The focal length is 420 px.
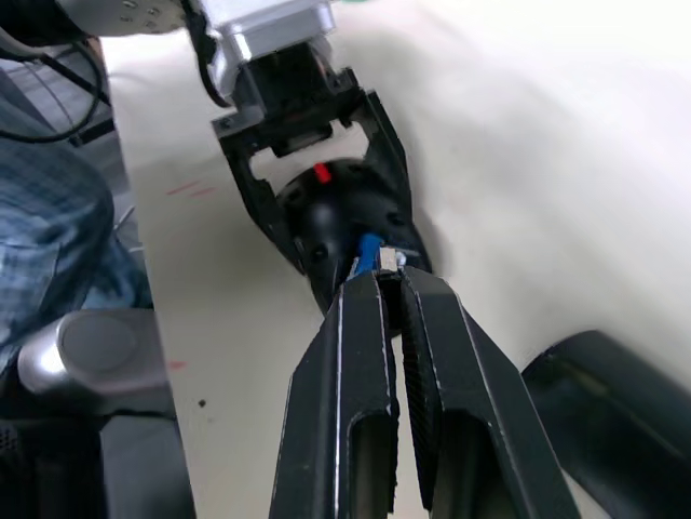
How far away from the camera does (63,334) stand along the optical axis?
0.328 m

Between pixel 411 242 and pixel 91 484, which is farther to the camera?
pixel 91 484

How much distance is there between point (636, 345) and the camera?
0.568 ft

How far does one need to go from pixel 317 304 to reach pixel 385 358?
0.150m

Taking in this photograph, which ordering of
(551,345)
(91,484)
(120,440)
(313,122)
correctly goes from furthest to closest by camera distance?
(120,440) → (91,484) → (313,122) → (551,345)

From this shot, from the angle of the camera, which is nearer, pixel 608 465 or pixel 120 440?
pixel 608 465

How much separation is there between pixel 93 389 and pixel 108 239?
0.435 meters

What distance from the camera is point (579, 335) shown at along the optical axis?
0.176 metres

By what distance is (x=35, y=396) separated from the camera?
0.312 metres

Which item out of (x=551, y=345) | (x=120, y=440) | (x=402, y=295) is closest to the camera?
(x=402, y=295)

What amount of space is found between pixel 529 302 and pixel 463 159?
9.1 cm

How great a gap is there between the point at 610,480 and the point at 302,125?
0.196 meters

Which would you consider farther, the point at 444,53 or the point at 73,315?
the point at 73,315

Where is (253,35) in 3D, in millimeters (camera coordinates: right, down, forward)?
(-34, -80, 152)

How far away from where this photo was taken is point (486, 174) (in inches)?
9.05

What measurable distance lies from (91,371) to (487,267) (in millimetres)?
310

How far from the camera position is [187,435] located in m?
0.190

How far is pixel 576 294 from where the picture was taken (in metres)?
0.188

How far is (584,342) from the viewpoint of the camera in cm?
17.1

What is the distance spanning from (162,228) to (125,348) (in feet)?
0.564

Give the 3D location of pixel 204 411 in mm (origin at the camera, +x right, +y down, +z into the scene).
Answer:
(-66, 73, 194)

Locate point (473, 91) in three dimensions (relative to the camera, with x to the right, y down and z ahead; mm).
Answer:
(79, -103, 263)

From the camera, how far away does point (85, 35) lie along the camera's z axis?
0.251 m
